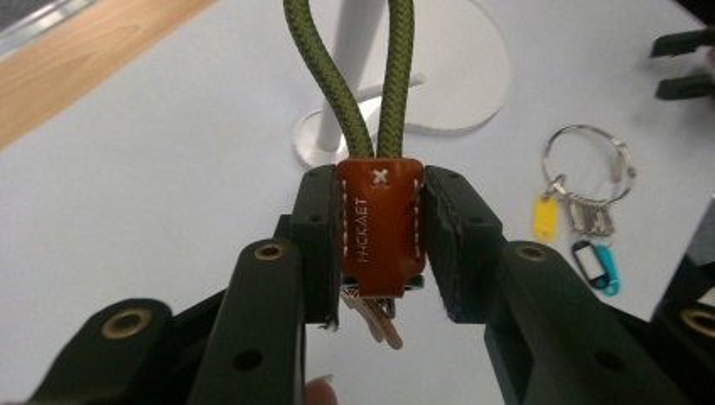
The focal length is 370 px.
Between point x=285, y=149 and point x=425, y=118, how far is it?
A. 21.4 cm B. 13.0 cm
B
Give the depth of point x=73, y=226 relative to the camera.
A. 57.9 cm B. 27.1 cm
B
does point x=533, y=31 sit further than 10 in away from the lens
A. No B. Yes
B
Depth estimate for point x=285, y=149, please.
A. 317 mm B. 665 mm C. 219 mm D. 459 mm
A
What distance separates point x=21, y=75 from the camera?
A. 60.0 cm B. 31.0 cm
B
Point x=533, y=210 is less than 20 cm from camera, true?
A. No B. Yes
A
